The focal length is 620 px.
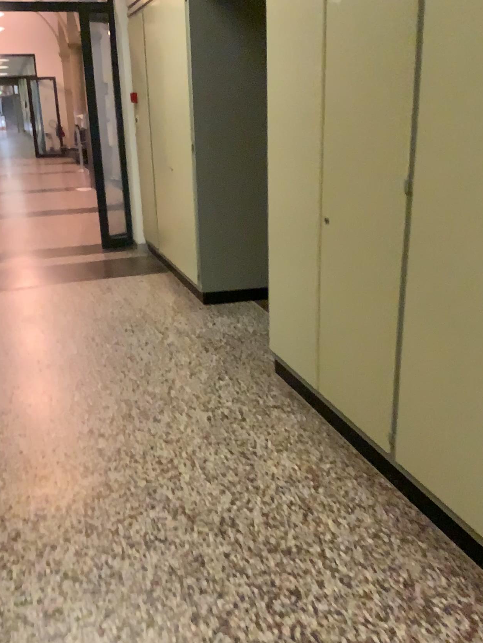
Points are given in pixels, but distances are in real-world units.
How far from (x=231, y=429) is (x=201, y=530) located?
73 cm

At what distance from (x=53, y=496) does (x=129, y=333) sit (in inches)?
69.5

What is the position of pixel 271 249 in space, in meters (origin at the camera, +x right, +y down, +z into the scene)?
(0.15, -0.36, 3.15)

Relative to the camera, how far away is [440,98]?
1799 millimetres

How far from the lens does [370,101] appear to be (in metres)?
2.14

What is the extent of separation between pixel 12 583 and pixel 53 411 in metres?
1.20

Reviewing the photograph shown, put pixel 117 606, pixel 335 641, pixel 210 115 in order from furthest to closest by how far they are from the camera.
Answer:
pixel 210 115 > pixel 117 606 > pixel 335 641

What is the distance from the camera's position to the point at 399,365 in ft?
7.25

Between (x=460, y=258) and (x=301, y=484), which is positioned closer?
(x=460, y=258)

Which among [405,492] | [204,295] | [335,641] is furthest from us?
[204,295]

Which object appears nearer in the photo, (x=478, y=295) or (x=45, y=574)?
(x=478, y=295)

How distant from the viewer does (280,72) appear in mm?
2757

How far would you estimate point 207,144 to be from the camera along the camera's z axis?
4.28 meters

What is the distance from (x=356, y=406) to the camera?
2565 mm

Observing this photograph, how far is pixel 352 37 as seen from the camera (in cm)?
219

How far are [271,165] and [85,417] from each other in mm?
1515

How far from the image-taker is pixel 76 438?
9.35 ft

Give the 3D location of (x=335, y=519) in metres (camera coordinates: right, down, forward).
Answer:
(0.34, 0.71, 2.26)

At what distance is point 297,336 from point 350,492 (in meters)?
0.88

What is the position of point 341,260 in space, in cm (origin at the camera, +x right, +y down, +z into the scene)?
(40, -24, 251)

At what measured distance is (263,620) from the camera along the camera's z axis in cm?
183

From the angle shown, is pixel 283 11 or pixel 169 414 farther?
pixel 169 414

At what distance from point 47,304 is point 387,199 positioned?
3191 millimetres
